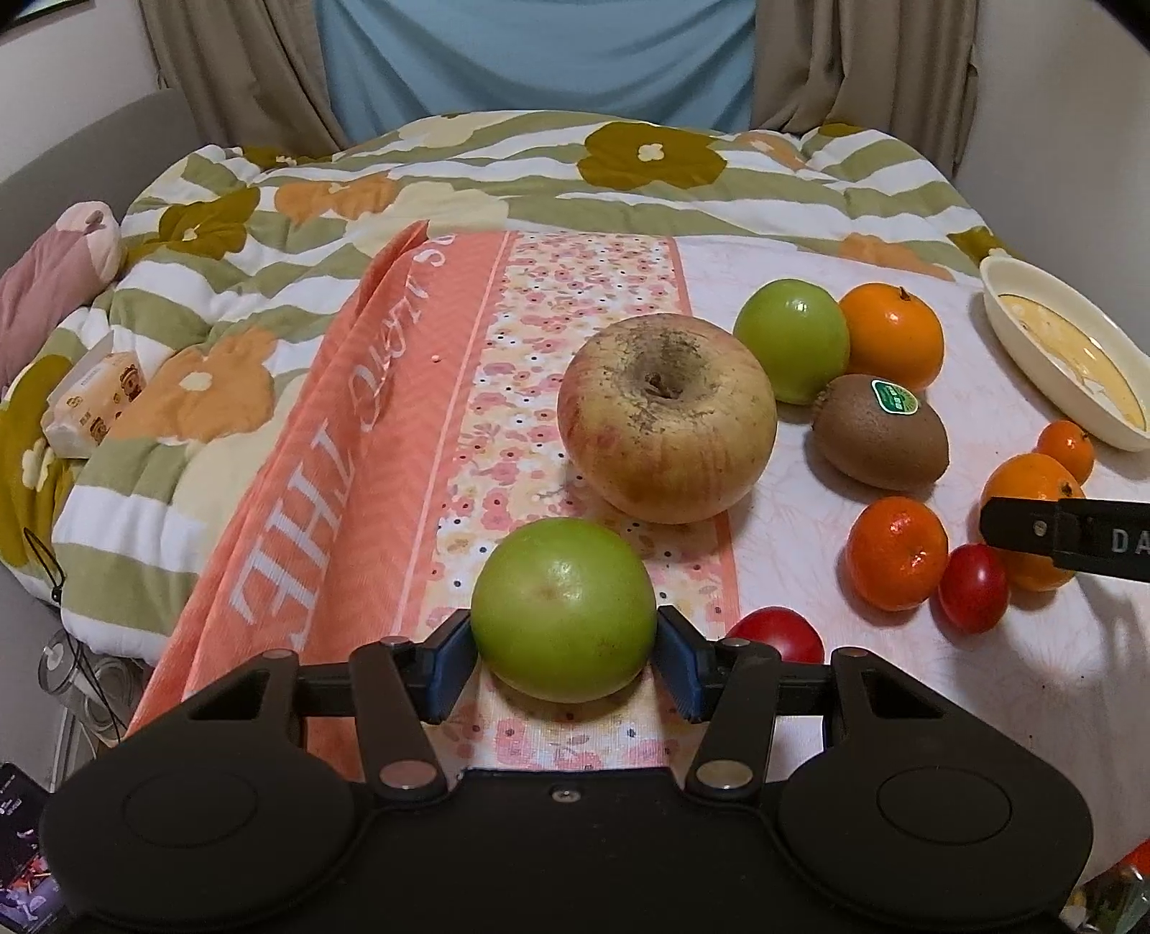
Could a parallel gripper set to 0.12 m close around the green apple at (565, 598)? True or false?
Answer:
true
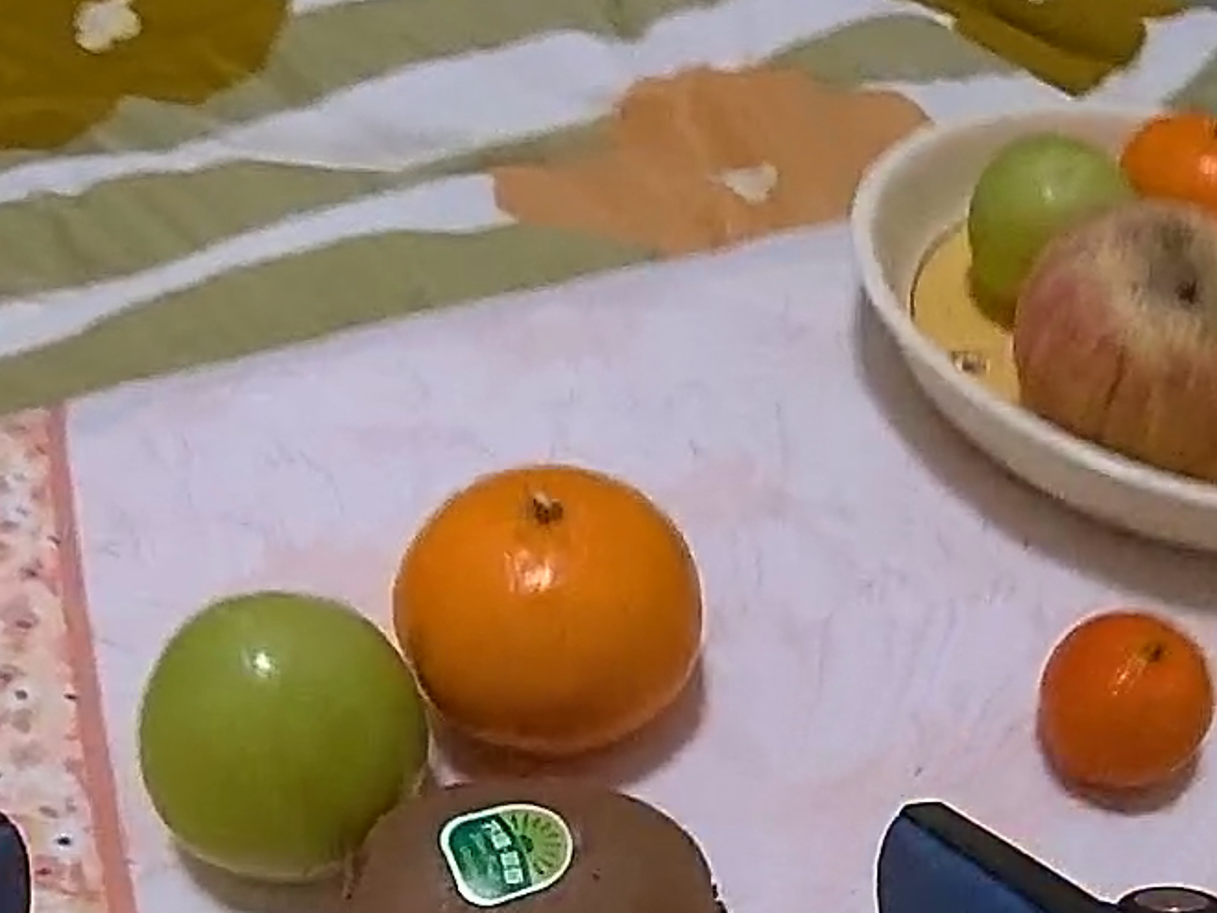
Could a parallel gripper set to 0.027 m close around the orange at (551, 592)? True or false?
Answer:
false
